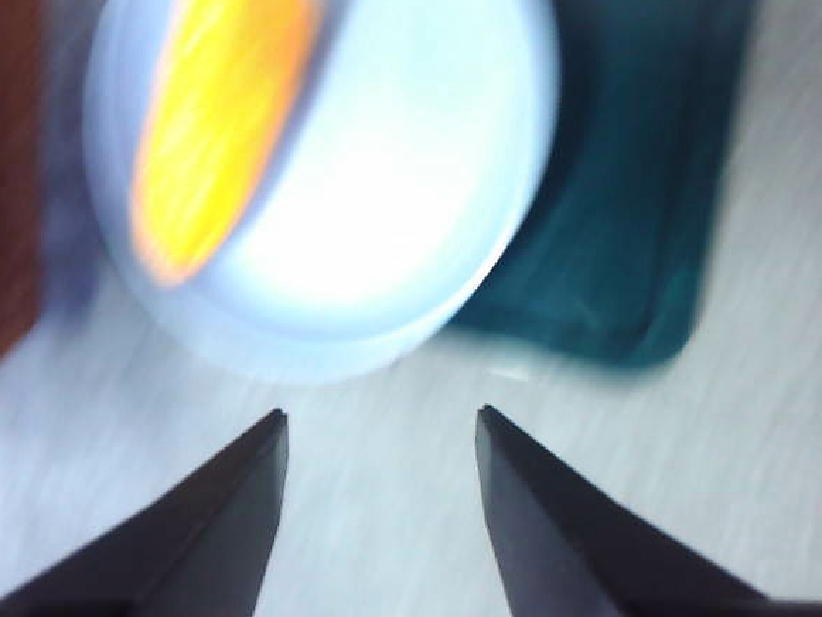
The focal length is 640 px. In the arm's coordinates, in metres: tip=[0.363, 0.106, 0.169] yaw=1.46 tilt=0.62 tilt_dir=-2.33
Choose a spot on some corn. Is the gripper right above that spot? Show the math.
Corn: at (248, 12)
Going straight down, the gripper lands at: (554, 353)
Gap right in the picture ≈ -0.090 m
Gap up in the picture ≈ 0.119 m
Picture right, in the arm's axes = (cos(yaw), sin(yaw)) = (cos(1.46), sin(1.46)) = (0.111, 0.994)
Picture up, in the arm's axes = (-sin(yaw), cos(yaw)) = (-0.994, 0.111)
Move = gap right · picture right + gap up · picture up = -0.090 · (0.111, 0.994) + 0.119 · (-0.994, 0.111) = (-0.128, -0.076) m
Goal = tip + move = (0.363, 0.106) + (-0.128, -0.076) = (0.235, 0.030) m
Distance to move = √((-0.128)² + (-0.076)²) = 0.149 m
Lined up (within 0.02 m)? 0.149 ≥ 0.02, so no
